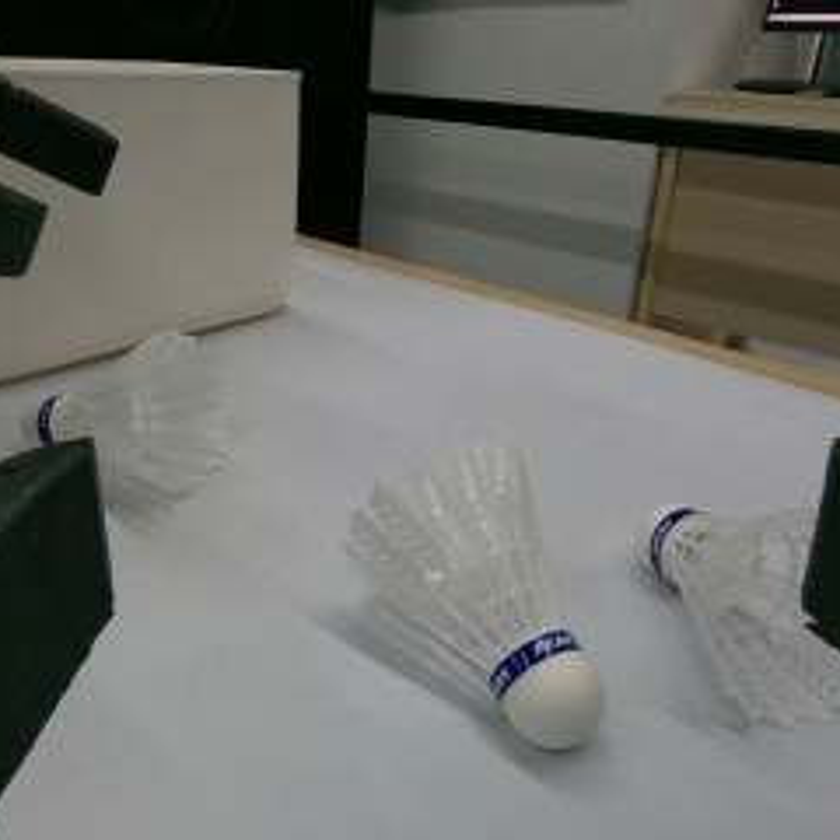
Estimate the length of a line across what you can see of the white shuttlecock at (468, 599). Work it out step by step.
Real size ≈ 7.3 cm
Opposite edges: (422, 470), (516, 731)
Size in pixels = √((516 - 422)² + (731 - 470)²) = 277 px
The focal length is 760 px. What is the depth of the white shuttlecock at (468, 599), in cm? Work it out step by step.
Distance = focal length · real size / size in pixels = 760 · 7.3 / 277 = 20.0 cm
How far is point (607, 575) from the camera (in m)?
0.26
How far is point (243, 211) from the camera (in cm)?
44.7
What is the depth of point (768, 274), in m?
1.39
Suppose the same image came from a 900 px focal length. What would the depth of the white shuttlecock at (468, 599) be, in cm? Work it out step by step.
Distance = focal length · real size / size in pixels = 900 · 7.3 / 277 = 23.7 cm
